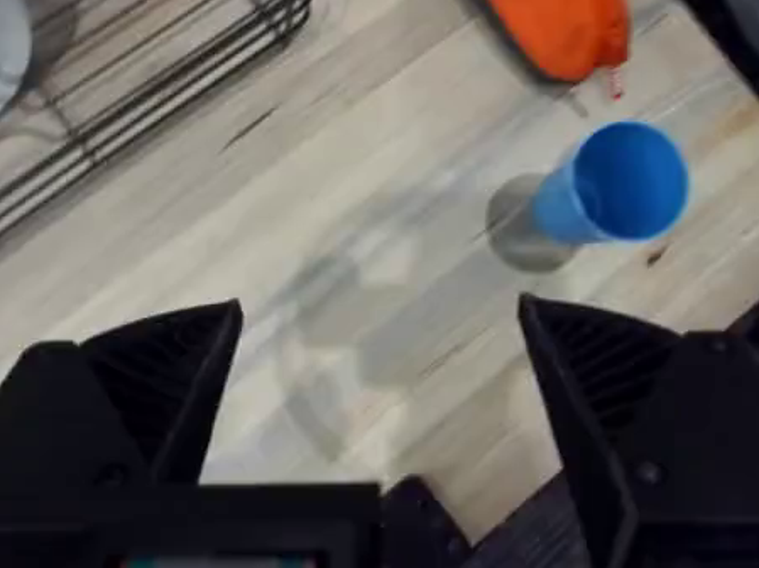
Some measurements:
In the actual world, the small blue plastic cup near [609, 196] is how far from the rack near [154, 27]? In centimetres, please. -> 36.7
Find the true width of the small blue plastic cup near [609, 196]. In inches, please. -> 3.6
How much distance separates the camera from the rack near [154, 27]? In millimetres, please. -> 473
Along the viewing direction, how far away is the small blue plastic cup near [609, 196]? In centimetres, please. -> 45.9
